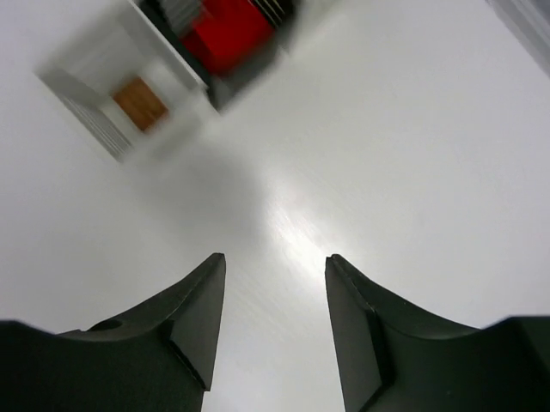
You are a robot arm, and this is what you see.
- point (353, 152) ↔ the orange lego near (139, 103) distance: 0.209 metres.
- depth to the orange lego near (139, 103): 0.303 metres.
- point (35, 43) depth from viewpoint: 0.299 metres.
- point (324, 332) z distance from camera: 0.355 metres.
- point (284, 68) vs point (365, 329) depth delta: 0.248 metres.
